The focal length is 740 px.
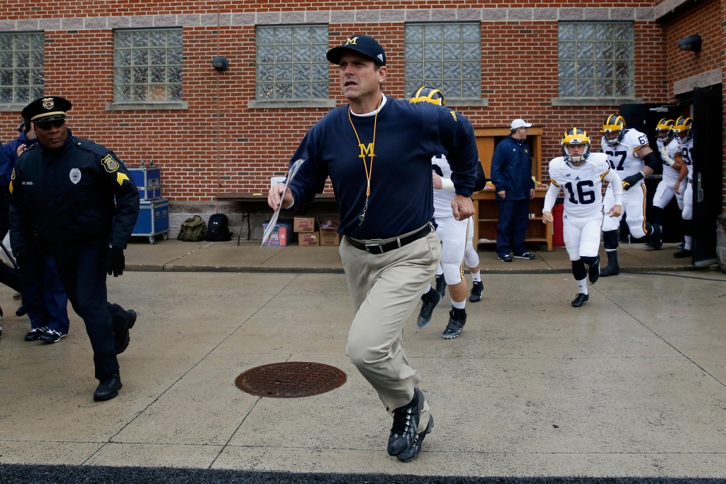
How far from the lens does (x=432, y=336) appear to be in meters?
6.75

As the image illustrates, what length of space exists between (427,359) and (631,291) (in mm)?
3954

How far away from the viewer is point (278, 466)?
3926 mm

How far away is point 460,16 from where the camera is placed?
42.1 feet

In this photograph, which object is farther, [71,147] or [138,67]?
[138,67]

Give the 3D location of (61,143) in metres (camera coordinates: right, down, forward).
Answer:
(-2.10, -0.69, 5.13)

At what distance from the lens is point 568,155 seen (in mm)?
8102

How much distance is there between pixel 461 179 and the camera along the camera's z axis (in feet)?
14.1

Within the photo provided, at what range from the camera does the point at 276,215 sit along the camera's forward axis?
12.5 ft

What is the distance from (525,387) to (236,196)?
27.9 ft

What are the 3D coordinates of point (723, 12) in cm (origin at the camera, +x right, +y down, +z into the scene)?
(494, -314, 1009)

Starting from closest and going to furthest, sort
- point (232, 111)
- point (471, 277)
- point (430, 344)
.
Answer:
point (430, 344), point (471, 277), point (232, 111)

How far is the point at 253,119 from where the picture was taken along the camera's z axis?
43.5 feet

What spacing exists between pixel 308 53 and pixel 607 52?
528 centimetres

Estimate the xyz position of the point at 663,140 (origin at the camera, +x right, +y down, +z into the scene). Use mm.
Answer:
(4829, -1636, 11852)

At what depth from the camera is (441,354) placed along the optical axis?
612 cm

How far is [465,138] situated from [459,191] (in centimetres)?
32

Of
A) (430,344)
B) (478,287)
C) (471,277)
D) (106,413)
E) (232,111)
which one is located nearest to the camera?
(106,413)

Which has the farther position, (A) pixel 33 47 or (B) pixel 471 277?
(A) pixel 33 47

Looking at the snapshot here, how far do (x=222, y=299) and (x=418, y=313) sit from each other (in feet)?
7.84

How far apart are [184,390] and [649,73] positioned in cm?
1059

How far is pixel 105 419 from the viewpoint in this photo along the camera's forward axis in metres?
4.69

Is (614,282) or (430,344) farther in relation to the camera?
(614,282)
